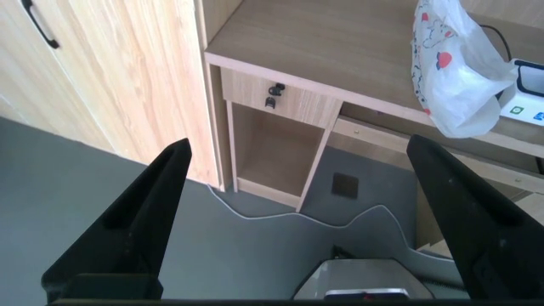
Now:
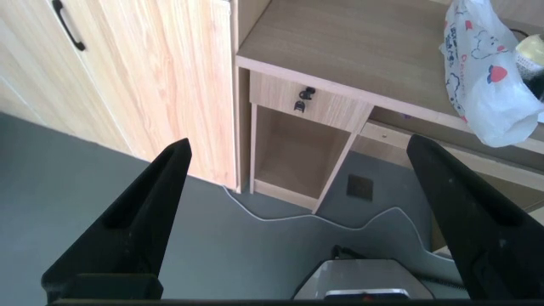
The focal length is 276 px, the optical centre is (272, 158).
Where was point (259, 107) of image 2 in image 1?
[234, 104]
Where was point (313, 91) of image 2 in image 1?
[282, 87]
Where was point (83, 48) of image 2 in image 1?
[57, 45]
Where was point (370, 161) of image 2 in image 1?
[355, 159]
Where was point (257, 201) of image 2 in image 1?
[241, 199]
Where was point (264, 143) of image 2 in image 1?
[246, 141]
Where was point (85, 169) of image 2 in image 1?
[70, 168]
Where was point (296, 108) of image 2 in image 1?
[267, 104]
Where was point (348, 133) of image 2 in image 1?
[322, 130]
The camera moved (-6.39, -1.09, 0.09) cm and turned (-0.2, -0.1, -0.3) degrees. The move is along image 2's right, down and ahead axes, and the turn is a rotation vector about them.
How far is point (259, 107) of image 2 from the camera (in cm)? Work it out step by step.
In image 1: (234, 104)
Lens distortion: small
Without the rotation = (234, 104) rotated by (0.2, 0.1, 0.3) degrees = (235, 103)
Parallax in x = 235 - 259 = -24 px
Pixels from centre = 235 - 272 = -37 px
Depth = (focal length * move right - pixels from centre * move ahead) / parallax = (276 * (-6.39) - (-37) * 0.09) / (-24) = (-1763.64 - (-3.33)) / (-24) = -1760.31 / (-24) = 73.3 cm
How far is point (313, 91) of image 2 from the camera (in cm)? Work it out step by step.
In image 1: (282, 87)
Lens distortion: small
Without the rotation = (282, 87) rotated by (0.2, 0.1, 0.3) degrees = (283, 86)
Parallax in x = 283 - 313 = -30 px
Pixels from centre = 283 - 272 = 11 px
Depth = (focal length * move right - pixels from centre * move ahead) / parallax = (276 * (-6.39) - 11 * 0.09) / (-30) = (-1763.64 - 0.99) / (-30) = -1764.63 / (-30) = 58.8 cm
